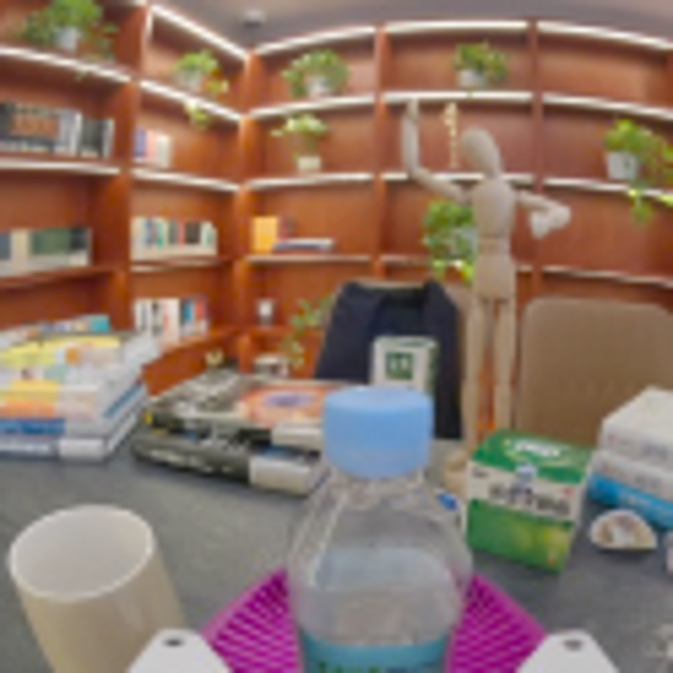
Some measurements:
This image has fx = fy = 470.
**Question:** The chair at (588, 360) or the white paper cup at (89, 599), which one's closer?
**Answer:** the white paper cup

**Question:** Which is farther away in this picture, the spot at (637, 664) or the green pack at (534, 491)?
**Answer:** the green pack at (534, 491)

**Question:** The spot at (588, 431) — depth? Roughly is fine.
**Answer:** 0.89 metres

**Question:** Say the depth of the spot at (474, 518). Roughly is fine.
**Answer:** 0.31 metres

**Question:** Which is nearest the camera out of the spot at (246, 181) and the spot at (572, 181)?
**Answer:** the spot at (572, 181)

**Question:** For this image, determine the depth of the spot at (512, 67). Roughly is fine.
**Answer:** 2.02 metres

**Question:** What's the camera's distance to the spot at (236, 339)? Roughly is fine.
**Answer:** 2.70 metres

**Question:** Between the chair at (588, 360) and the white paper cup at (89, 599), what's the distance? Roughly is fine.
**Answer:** 0.98 metres

